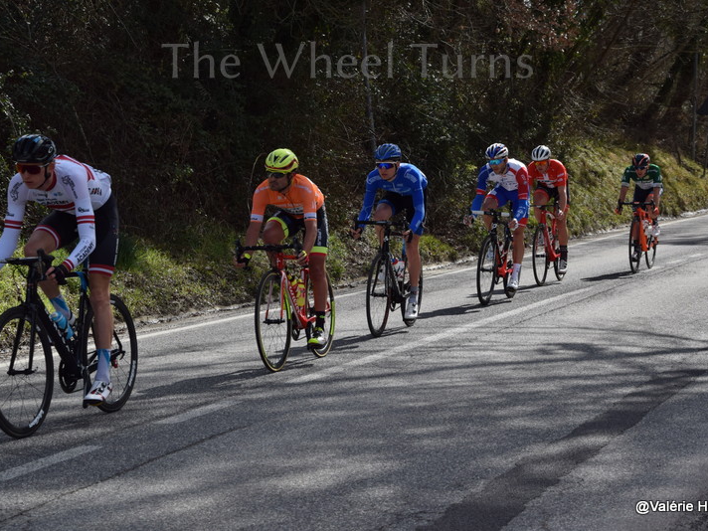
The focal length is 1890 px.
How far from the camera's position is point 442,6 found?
126 feet

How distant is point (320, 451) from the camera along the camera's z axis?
10.6 metres

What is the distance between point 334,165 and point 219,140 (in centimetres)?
468

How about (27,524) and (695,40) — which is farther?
(695,40)

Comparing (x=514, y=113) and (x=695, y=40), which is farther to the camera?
(x=695, y=40)

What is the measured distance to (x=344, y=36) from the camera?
33814 mm

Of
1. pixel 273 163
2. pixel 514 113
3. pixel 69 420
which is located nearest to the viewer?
pixel 69 420

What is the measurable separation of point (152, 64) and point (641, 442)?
19578 millimetres

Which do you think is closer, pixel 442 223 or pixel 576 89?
pixel 442 223

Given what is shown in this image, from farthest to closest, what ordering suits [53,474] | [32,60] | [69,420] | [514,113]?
[514,113], [32,60], [69,420], [53,474]

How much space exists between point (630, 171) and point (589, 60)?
27.0m

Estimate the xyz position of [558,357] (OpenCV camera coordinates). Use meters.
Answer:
(1.75, 0.79, 16.15)

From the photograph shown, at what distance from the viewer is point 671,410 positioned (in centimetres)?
1238

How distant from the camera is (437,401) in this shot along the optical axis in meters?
13.0

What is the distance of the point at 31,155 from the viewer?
36.0ft

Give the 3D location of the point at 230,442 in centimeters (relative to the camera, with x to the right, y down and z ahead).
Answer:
(-73, 103, 1105)

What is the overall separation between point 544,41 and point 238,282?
19730 mm

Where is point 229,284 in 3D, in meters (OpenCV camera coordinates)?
(-1.67, 0.26, 25.21)

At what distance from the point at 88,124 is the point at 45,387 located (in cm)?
1628

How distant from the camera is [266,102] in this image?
104 ft

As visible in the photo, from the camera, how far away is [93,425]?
468 inches

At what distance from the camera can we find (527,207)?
24.9 meters

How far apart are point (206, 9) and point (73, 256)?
1954 cm
